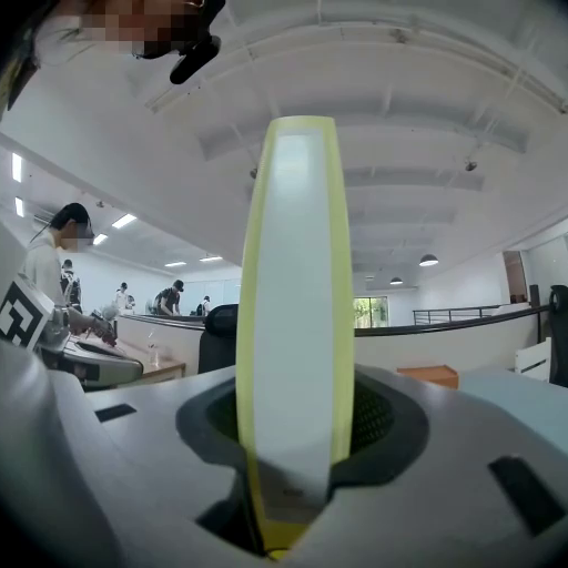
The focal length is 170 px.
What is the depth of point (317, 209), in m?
0.08
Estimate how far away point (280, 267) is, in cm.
7.1
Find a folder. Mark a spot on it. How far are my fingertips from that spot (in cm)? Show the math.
Where the fingertips would meet: at (294, 359), depth ~ 10.7 cm
Folder: at (292, 333), depth ~ 6.4 cm
Ahead = object depth - fingertip depth = 6.4 - 10.7 = -4.3 cm
Right of the fingertips ~ 0.2 cm
Down from the fingertips ~ -3.2 cm
Straight-line distance = sqrt(ahead**2 + right**2 + down**2) = sqrt((-4.3)**2 + 0.2**2 + (-3.2)**2) = 5.4 cm
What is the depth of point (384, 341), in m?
0.73
